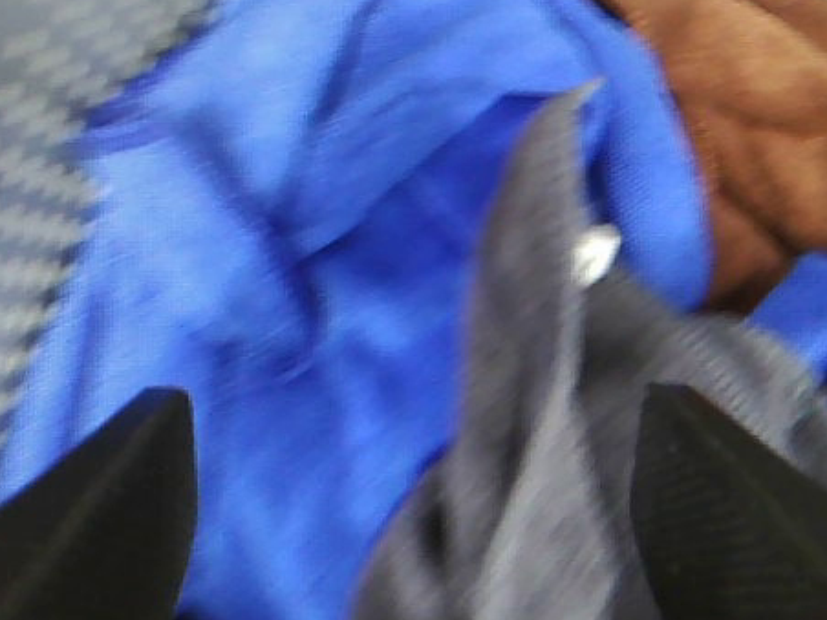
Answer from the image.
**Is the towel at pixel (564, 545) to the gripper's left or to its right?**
right

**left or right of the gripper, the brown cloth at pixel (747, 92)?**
right

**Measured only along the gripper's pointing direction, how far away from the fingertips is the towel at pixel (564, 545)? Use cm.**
3.2 centimeters

